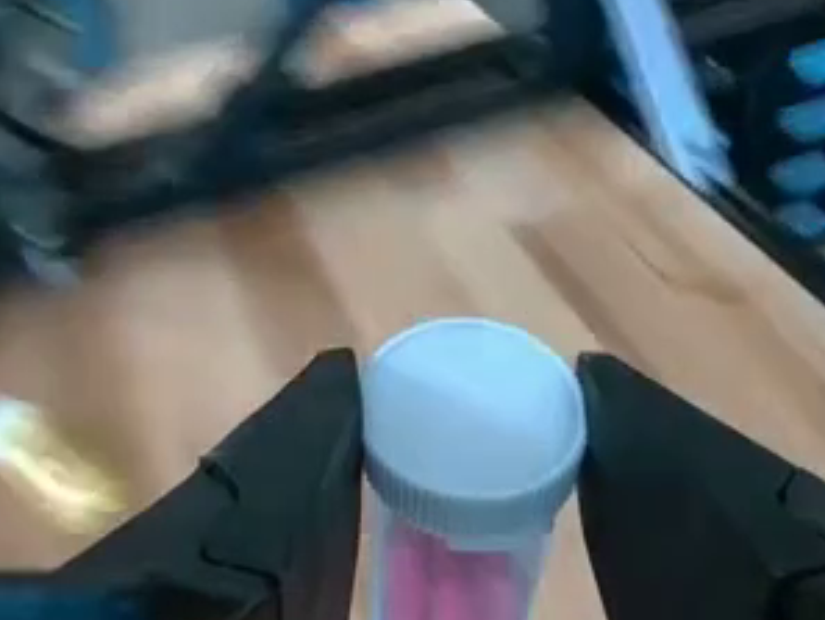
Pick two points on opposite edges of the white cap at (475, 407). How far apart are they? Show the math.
Physical span ≈ 2.5 cm
Opposite edges: (475, 321), (475, 535)
Span in the image = 535 − 321 = 214 px
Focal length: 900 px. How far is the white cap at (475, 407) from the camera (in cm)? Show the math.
Depth = focal length × physical span ÷ span in the image = 900 × 2.5 ÷ 214 = 10.5 cm
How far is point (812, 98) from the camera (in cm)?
58.9
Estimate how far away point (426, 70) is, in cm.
53.0
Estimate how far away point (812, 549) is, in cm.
6.2
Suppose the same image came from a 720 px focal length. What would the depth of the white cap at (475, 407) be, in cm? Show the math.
Depth = focal length × physical span ÷ span in the image = 720 × 2.5 ÷ 214 = 8.4 cm
